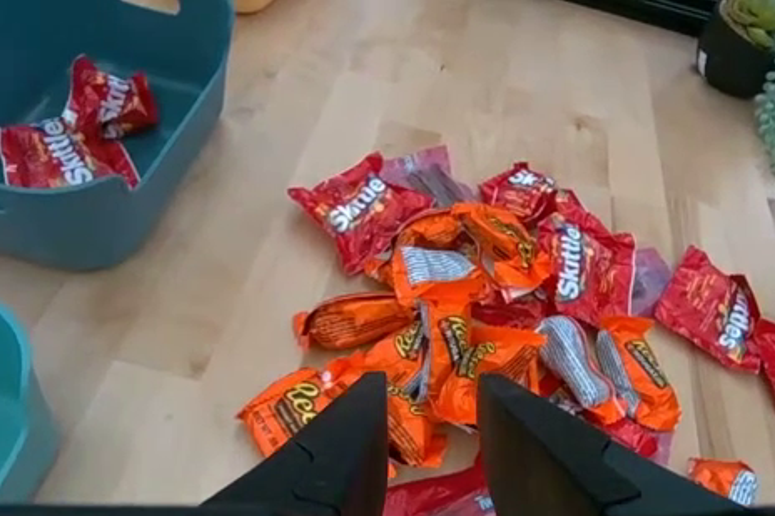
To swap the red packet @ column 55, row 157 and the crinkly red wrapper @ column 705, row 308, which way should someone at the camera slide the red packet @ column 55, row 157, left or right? right
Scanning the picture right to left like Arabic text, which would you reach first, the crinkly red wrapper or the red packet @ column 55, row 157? the crinkly red wrapper
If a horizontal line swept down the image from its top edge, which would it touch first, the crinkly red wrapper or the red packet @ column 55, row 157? the red packet
